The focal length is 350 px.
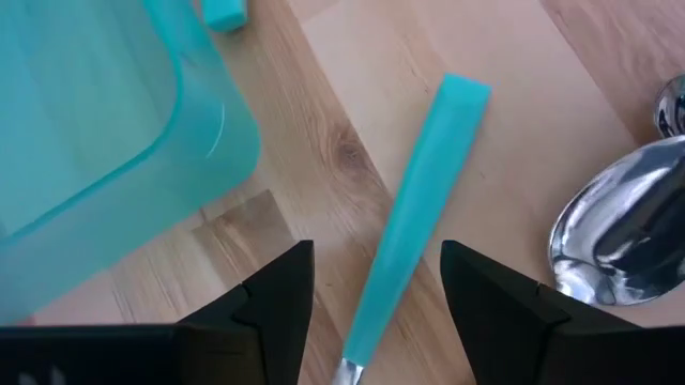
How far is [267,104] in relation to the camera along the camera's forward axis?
0.497ft

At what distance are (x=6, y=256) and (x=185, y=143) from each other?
0.107 metres

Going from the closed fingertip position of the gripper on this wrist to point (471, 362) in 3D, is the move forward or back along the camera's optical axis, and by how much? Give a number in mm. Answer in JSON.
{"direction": "back", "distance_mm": 23}

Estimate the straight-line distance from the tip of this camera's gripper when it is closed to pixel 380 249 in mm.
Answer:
22

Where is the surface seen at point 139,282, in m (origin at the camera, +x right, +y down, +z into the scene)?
(-0.092, 0.039, 0.154)

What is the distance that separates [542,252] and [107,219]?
18.6 cm

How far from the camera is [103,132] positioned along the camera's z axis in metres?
0.165

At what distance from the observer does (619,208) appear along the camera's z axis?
4.22 inches

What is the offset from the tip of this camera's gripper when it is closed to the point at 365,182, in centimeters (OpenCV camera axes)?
(-0.2, -2.5, 3.1)

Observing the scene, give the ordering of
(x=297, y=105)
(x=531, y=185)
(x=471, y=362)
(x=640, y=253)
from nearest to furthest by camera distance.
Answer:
(x=471, y=362) < (x=640, y=253) < (x=531, y=185) < (x=297, y=105)

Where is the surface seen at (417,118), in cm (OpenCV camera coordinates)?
(2.9, -3.1, 13.9)

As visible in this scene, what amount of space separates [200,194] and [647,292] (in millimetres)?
170

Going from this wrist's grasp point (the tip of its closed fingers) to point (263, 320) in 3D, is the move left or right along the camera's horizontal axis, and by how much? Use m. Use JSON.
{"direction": "left", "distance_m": 0.024}

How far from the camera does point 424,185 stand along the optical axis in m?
0.127

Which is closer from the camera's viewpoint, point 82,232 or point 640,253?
point 640,253

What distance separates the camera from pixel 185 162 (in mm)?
156

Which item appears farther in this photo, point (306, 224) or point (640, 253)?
point (306, 224)

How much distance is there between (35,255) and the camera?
6.48 inches

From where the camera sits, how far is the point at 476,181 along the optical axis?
132 mm

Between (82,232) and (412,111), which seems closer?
(412,111)

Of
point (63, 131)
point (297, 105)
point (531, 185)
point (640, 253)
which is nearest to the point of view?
point (640, 253)

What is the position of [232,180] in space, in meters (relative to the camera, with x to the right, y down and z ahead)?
(-0.049, -0.007, 0.151)

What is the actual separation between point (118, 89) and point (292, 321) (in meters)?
0.154

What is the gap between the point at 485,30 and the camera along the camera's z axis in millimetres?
138

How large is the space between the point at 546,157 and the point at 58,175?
21.9cm

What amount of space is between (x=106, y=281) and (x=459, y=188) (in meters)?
0.161

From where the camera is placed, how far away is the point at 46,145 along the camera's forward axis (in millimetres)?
170
